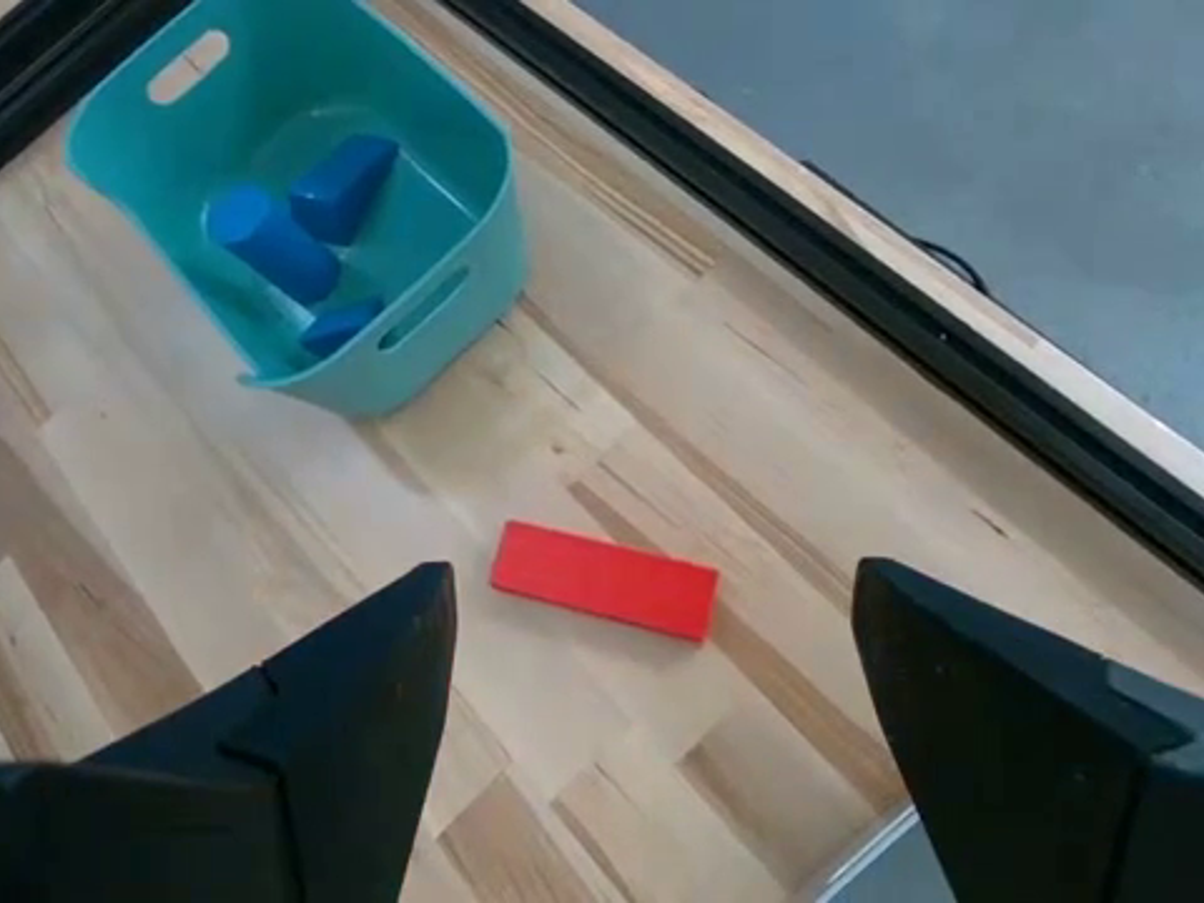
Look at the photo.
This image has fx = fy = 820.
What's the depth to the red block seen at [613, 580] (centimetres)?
approximately 32.7 centimetres
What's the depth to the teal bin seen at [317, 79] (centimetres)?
approximately 43.1 centimetres
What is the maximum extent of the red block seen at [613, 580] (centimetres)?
approximately 8.9 centimetres
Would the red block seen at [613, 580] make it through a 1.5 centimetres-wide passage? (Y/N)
N
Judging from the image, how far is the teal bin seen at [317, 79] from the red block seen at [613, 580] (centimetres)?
approximately 31.3 centimetres
